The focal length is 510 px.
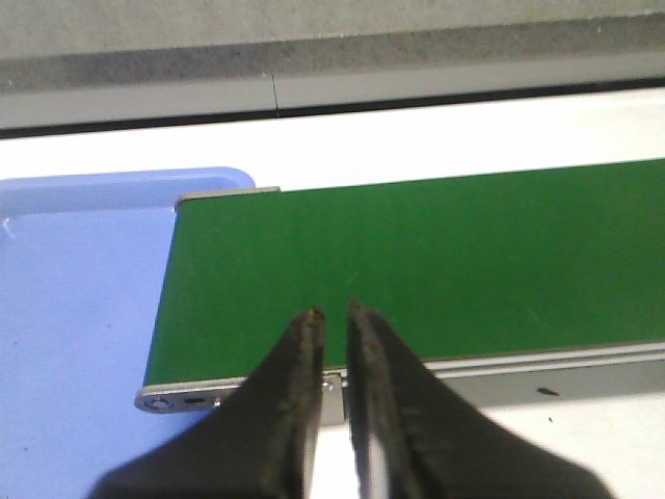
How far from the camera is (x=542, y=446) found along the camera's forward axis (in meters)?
0.310

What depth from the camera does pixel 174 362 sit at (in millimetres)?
293

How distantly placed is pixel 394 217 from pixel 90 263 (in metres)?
0.257

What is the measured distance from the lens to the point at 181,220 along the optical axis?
36.6 centimetres

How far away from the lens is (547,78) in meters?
0.559

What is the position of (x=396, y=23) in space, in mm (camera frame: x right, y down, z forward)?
(62, -201, 507)

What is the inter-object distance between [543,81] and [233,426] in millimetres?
580

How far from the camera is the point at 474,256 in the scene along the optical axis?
0.335m

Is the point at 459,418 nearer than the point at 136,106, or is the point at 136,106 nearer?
the point at 459,418

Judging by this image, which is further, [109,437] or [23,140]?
[23,140]

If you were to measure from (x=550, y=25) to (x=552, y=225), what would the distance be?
259mm

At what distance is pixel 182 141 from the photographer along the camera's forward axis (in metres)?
0.539

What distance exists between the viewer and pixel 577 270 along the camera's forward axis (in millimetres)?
323

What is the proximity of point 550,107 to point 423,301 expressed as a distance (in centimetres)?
33.9

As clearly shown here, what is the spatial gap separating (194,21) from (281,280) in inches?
12.93

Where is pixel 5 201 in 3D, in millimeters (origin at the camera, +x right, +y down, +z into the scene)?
(-290, -22, 455)

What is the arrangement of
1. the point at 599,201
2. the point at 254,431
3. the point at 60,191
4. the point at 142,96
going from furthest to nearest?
the point at 142,96 > the point at 60,191 > the point at 599,201 > the point at 254,431

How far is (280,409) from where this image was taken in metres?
0.075

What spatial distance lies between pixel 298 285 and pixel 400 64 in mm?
301

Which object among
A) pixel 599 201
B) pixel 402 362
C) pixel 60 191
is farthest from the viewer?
pixel 60 191

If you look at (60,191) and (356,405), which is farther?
(60,191)

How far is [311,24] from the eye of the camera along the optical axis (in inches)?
20.11

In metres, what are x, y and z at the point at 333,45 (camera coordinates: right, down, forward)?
(0.000, -0.177, 0.501)
